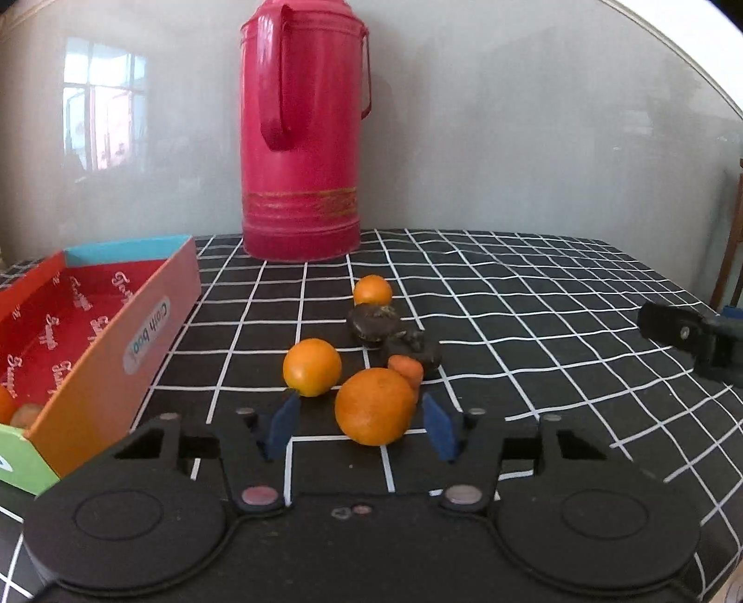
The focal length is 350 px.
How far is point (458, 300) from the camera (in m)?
0.313
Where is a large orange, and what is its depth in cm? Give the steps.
Location: (376, 406)
Endpoints: (336, 394), (412, 418)
Apparent size = sqrt((412 - 336)**2 + (418 - 394)**2) = 80 px
Real size ~ 3.8 cm
Depth = focal length * real size / apparent size = 350 * 3.8 / 80 = 16.6 cm
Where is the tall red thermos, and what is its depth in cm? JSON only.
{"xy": [302, 139], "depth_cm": 32.2}
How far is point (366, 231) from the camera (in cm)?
48.8
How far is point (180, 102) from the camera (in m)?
0.400
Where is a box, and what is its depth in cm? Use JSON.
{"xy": [139, 334], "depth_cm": 17.9}
